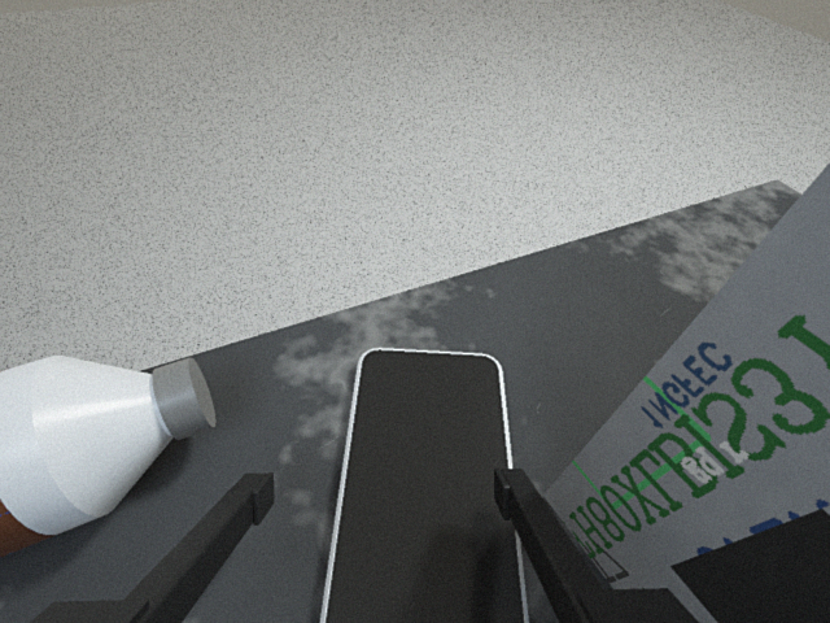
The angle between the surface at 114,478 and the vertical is 4 degrees.
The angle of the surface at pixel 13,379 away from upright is 72 degrees.
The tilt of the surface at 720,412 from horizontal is 90 degrees.
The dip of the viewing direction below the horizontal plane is 50 degrees.
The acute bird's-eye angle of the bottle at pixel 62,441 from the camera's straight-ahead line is 61 degrees.
